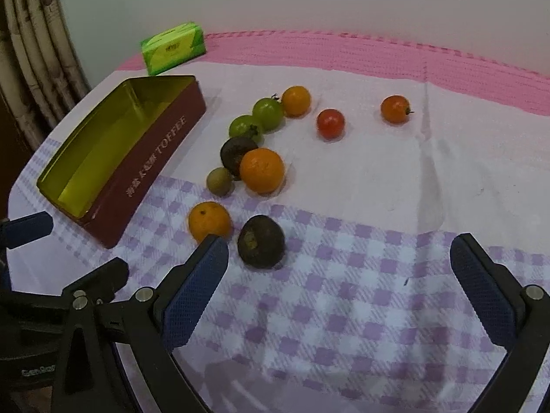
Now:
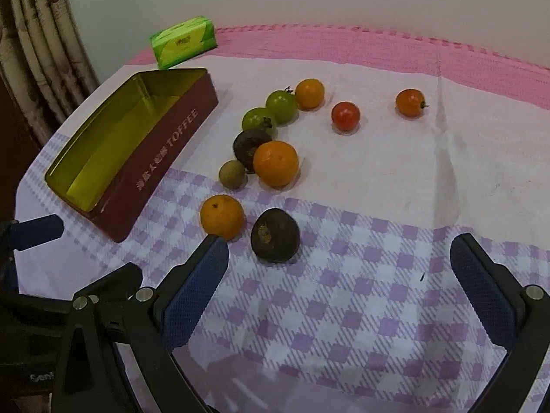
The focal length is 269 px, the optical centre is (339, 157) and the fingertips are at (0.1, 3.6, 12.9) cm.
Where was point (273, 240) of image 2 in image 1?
[259, 246]
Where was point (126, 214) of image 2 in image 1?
[116, 220]
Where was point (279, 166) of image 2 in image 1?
[265, 173]
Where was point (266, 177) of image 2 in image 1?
[253, 184]
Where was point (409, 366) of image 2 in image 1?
[394, 368]
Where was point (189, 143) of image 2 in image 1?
[178, 150]
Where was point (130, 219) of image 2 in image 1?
[120, 225]
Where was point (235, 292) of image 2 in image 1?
[223, 297]
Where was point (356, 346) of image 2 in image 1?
[342, 350]
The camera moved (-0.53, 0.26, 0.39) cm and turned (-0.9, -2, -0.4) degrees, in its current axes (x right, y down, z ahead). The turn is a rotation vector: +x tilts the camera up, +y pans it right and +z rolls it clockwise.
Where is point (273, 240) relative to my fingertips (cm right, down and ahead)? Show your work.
Match in image 1: (259, 246)
Lens distortion: small
Corrected for the turn = (259, 246) rotated by (0.9, 2, 0.4) degrees = (269, 240)
Shift in x = 269 − 273 = -4 px, too small to triangulate
Depth ≈ 17.7 cm
Right of the camera ≈ -4.6 cm
Down from the camera ≈ 5.8 cm
From the fingertips = (right, down, depth) − fingertips = (-4.6, 5.8, 17.7) − (0.1, 3.6, 12.9) = (-4.7, 2.2, 4.8) cm
Between the fingers? no
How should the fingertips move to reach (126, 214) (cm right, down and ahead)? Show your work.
Match in image 1: (116, 220)
Lens distortion: too large to triangulate
Depth ≈ 19.3 cm
Right of the camera ≈ -20.5 cm
Down from the camera ≈ 5.4 cm
From the fingertips = (right, down, depth) − fingertips = (-20.5, 5.4, 19.3) − (0.1, 3.6, 12.9) = (-20.6, 1.8, 6.4) cm
Between the fingers? no
